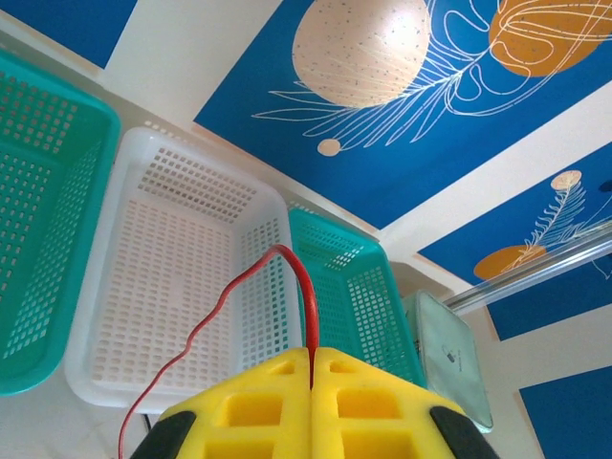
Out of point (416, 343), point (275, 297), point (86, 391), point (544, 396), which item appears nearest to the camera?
point (86, 391)

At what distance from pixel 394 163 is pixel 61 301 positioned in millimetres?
499

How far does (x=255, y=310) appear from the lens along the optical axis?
55.0 cm

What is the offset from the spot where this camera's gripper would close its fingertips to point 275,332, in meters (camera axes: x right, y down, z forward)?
(-0.043, 0.106, 0.418)

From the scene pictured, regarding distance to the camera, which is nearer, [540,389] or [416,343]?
[416,343]

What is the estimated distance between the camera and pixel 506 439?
0.81 meters

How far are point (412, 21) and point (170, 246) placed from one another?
43.8cm

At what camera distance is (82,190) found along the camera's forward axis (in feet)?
1.38

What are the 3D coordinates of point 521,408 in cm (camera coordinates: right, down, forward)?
(46.9, 39.2, 81.1)

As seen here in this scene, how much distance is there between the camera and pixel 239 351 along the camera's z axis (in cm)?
52.9

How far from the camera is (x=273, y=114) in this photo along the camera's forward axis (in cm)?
54.0

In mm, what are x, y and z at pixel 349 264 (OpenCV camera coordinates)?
(89, 74, 785)

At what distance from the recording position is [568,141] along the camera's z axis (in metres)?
0.60

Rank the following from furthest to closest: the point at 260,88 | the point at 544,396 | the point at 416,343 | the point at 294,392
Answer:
the point at 544,396, the point at 416,343, the point at 260,88, the point at 294,392

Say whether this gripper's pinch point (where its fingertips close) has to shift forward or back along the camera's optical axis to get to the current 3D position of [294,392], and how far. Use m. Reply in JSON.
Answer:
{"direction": "back", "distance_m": 0.023}

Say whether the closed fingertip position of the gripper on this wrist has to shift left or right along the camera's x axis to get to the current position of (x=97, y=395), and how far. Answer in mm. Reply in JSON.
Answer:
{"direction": "left", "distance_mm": 175}

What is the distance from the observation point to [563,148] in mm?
617

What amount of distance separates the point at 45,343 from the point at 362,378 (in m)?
0.33

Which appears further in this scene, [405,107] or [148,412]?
[405,107]

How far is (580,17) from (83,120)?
2.059 ft

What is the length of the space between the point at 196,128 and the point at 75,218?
0.22 m

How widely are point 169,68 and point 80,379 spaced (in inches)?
14.59

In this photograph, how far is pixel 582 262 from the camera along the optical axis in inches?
32.52

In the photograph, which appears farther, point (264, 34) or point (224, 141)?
point (224, 141)

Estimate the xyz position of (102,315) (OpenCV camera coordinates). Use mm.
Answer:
(-239, 101, 437)

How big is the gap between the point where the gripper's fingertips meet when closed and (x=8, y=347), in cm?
39.3

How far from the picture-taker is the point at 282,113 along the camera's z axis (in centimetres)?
53.9
